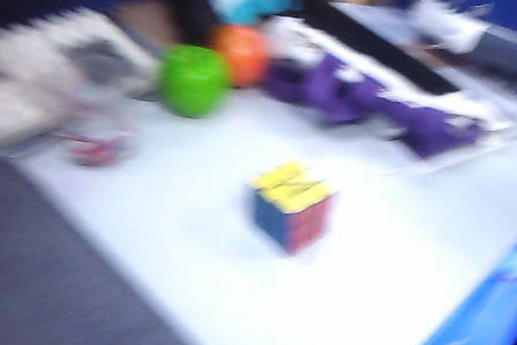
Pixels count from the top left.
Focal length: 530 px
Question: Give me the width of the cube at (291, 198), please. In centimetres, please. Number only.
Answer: 8.3

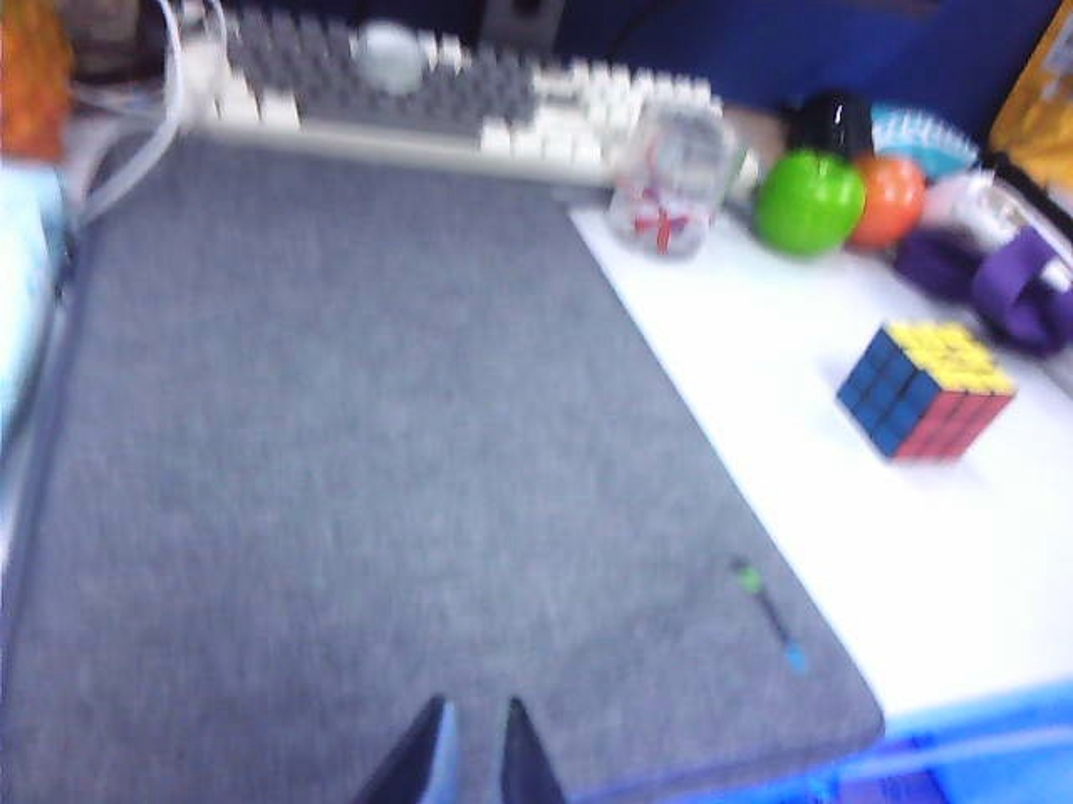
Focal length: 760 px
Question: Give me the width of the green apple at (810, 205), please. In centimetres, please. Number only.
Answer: 7.7

